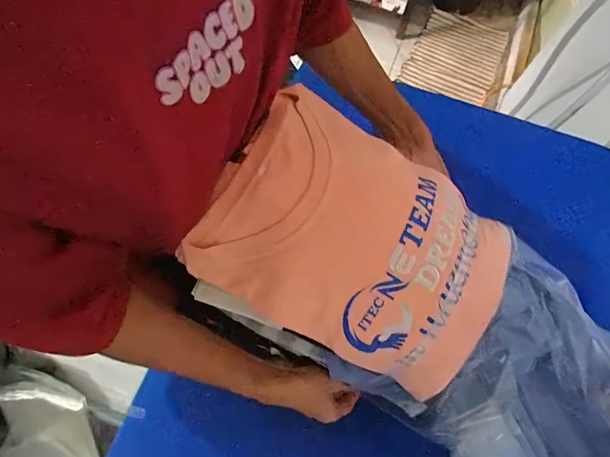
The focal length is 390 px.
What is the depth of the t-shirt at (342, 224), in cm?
41.1
